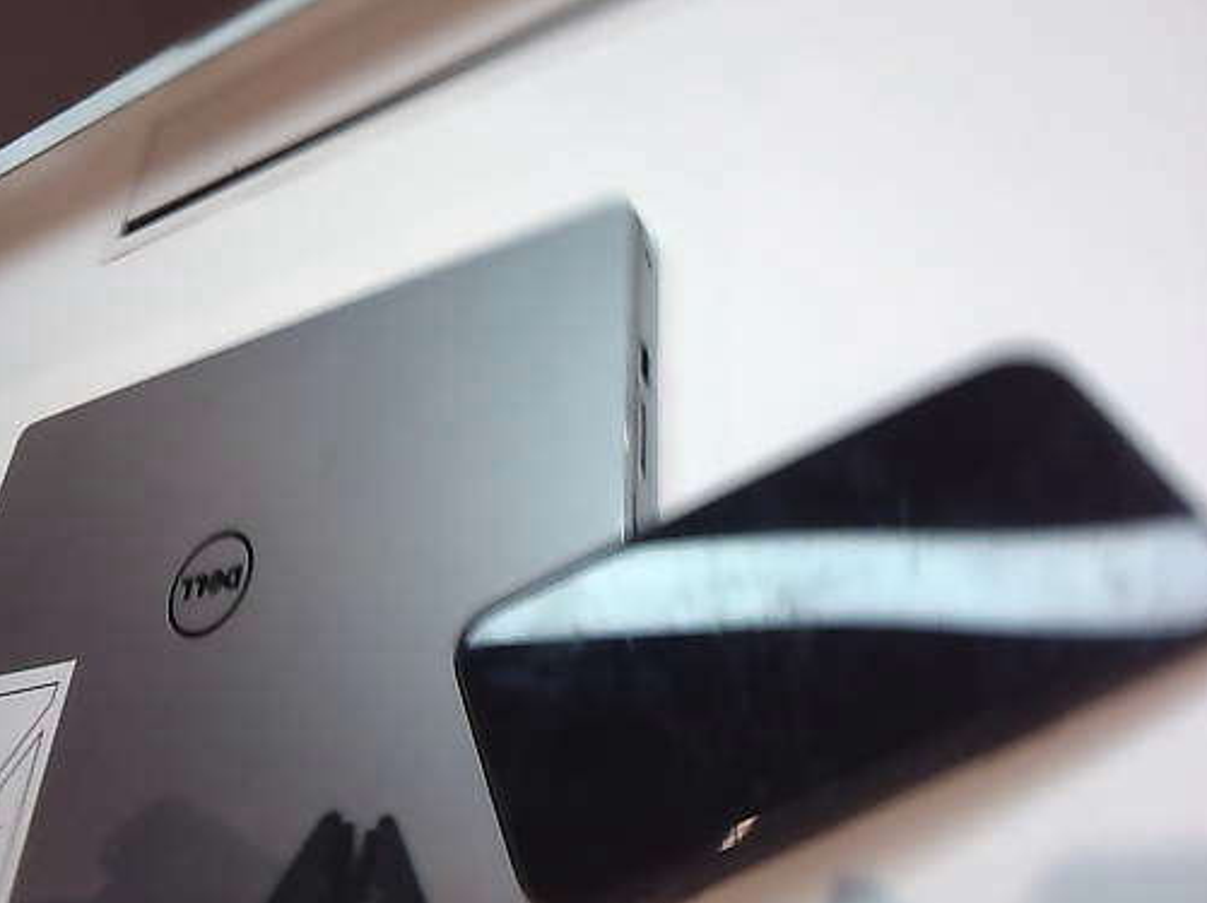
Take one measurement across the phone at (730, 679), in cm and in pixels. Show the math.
Physical size ≈ 16.5 cm
Edge pixels: (494, 796), (1155, 471)
Size in pixels = √((1155 − 494)² + (796 − 471)²) = 737 px
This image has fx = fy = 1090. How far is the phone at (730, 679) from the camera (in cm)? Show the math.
Depth = focal length × physical size / size in pixels = 1090 × 16.5 / 737 = 24.4 cm
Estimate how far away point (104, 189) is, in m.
0.68
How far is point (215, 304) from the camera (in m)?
0.52
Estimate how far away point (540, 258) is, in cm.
37.0
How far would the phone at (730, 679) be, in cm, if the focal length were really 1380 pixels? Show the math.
Depth = focal length × physical size / size in pixels = 1380 × 16.5 / 737 = 30.9 cm
